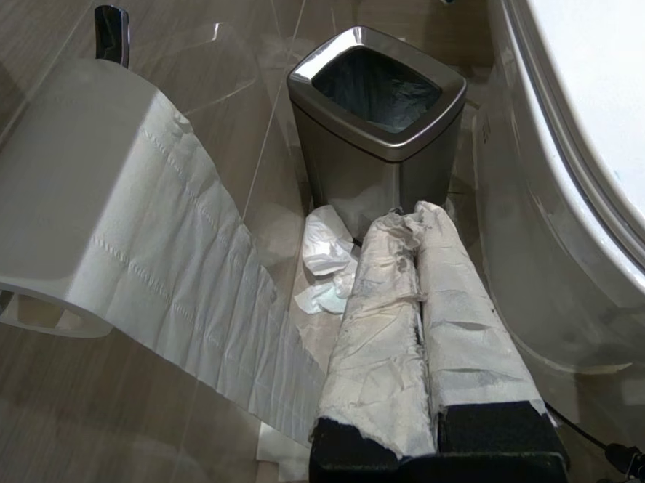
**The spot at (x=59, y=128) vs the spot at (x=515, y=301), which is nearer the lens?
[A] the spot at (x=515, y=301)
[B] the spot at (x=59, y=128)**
B

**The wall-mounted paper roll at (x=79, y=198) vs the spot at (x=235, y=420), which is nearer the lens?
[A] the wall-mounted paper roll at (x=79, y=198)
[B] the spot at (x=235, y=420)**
A

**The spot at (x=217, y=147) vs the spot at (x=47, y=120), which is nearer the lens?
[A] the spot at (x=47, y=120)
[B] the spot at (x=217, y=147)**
A

